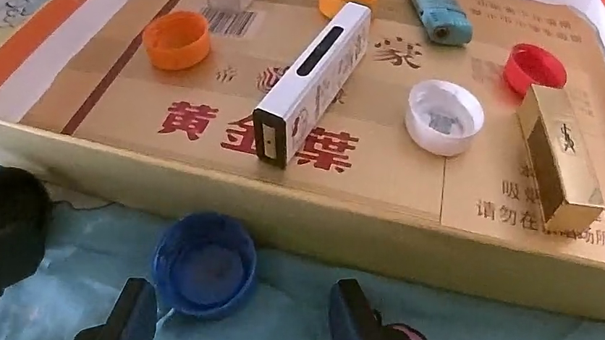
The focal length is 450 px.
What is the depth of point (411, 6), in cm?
22.5
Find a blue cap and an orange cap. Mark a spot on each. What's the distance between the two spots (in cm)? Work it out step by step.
Blue cap: at (203, 260), depth ≈ 13.2 cm
Orange cap: at (175, 38), depth ≈ 20.2 cm
Offset in the image plane ≈ 9.1 cm
Depth offset = 20.2 - 13.2 = 7.0 cm
Straight-line distance = √(offset in the image plane² + depth offset²) = √(9.1² + 7.0²) = 11.5 cm
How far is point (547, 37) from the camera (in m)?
0.205
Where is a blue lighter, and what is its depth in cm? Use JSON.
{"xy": [449, 25], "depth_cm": 18.9}
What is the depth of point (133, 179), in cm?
13.3
